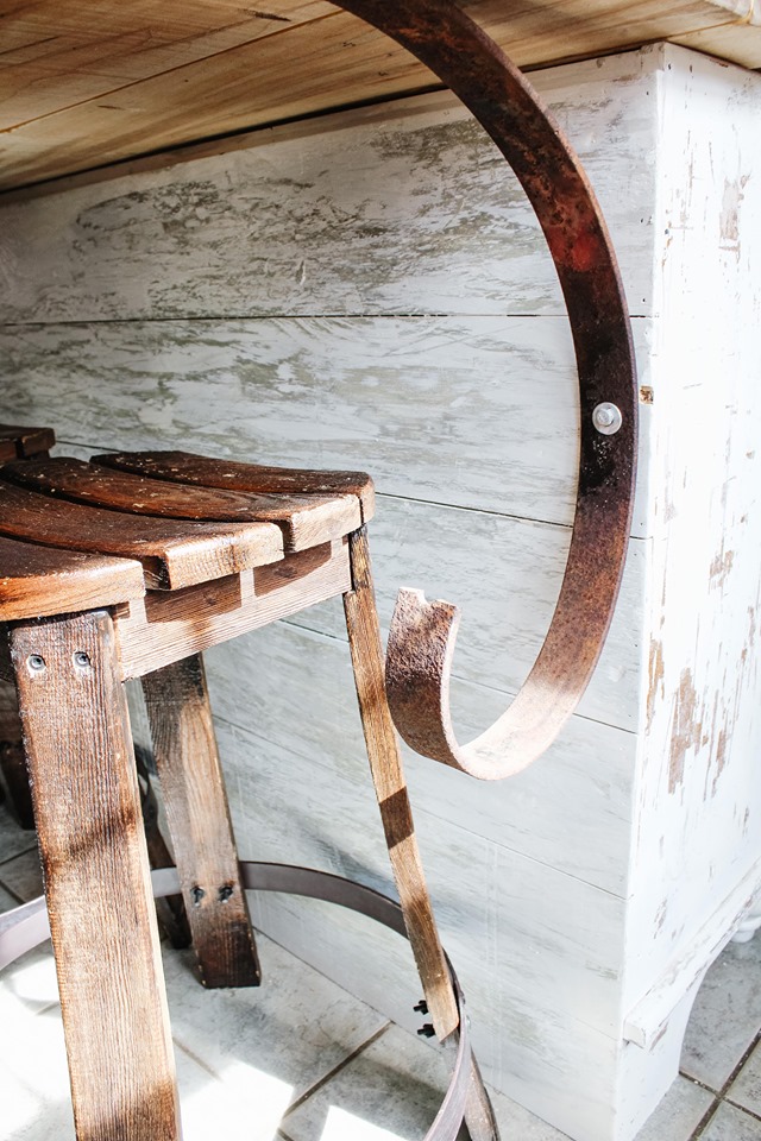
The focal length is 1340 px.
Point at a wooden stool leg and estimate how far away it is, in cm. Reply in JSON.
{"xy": [394, 788], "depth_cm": 145.7}
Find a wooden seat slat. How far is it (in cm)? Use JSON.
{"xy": [244, 476], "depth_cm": 136.9}
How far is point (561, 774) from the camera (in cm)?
157.5
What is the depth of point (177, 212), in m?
1.806
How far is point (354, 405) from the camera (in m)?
1.662
